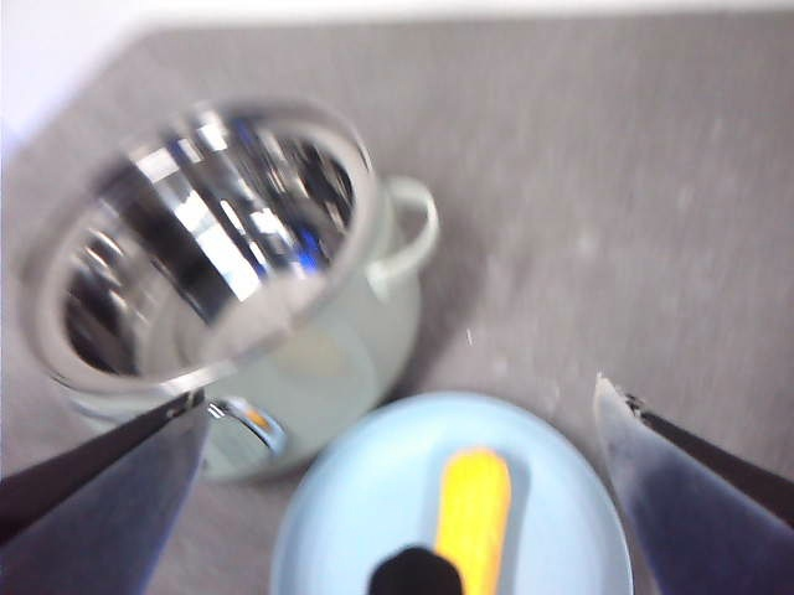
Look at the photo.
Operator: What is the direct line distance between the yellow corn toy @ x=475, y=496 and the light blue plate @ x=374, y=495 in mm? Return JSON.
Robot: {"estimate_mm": 80}
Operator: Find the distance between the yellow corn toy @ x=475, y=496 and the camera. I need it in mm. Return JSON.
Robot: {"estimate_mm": 310}
